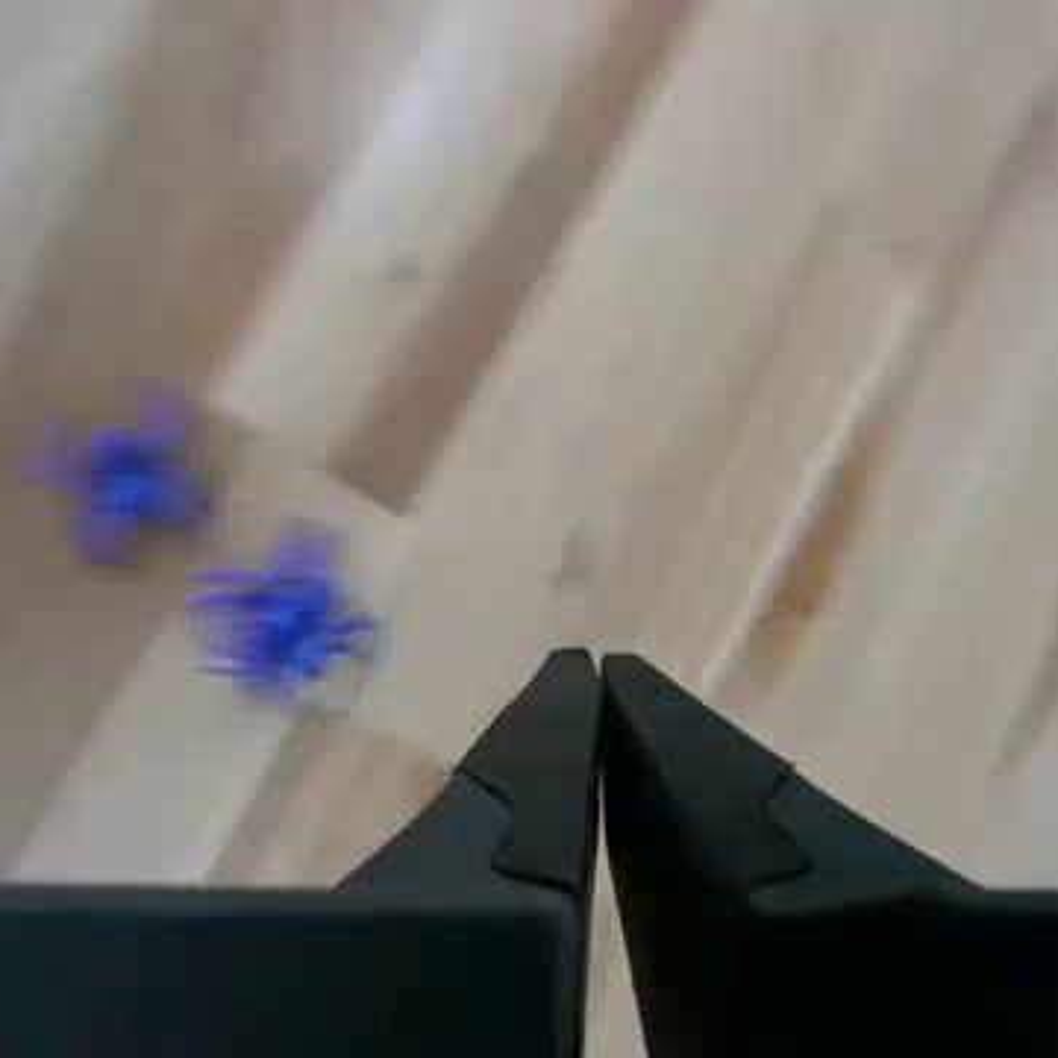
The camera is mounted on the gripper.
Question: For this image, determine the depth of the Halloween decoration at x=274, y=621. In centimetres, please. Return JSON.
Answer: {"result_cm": 18.1}

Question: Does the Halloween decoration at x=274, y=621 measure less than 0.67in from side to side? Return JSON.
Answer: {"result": false}

